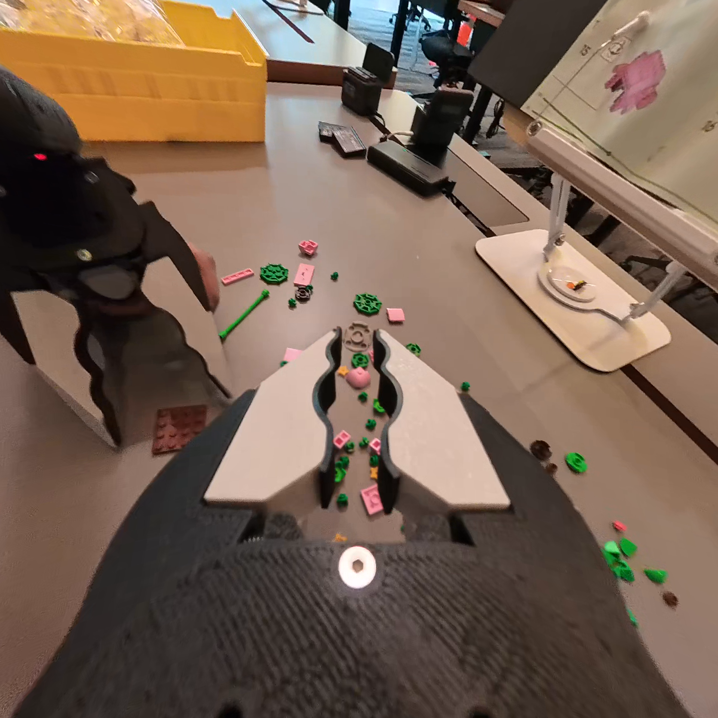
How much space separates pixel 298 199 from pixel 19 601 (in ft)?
1.414

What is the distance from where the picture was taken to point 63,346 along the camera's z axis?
174 mm

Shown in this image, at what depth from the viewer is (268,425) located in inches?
3.21

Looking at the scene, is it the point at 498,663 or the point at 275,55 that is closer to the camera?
the point at 498,663

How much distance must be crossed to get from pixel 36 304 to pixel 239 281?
15.8cm

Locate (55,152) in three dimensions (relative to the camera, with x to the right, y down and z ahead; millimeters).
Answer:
(-126, -86, 125)

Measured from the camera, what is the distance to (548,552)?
0.182ft

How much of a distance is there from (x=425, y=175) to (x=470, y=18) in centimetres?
340.9

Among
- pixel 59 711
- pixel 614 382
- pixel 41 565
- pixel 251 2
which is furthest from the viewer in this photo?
pixel 251 2

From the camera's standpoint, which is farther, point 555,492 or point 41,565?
point 41,565

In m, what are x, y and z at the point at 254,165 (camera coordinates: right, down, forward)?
(-0.149, -0.277, 0.431)

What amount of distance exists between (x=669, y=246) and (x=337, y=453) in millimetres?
302

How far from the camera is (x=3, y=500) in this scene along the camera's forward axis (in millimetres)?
179

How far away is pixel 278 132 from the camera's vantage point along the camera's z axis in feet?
1.642

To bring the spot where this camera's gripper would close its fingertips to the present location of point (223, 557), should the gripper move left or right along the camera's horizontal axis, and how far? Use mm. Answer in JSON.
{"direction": "left", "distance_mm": 23}

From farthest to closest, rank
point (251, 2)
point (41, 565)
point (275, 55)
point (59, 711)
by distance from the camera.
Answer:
point (251, 2), point (275, 55), point (41, 565), point (59, 711)

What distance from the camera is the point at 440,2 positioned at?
5.786 ft

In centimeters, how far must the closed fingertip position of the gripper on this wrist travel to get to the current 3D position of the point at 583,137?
28.8

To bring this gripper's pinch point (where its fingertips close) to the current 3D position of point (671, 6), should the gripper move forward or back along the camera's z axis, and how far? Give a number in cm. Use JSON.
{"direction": "forward", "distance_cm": 7.0}

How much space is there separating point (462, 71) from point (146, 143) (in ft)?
8.659

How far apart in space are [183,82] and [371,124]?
13.36 inches

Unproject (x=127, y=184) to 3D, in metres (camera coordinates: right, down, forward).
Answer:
(-0.138, -0.103, 0.179)

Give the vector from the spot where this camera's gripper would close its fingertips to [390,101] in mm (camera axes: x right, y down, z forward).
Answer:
(70, -561, 521)

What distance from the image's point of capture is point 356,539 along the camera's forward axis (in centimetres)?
19.8

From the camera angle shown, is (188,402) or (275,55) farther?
(275,55)

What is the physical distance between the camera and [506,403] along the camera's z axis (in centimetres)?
27.8

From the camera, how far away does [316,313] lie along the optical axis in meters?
0.300
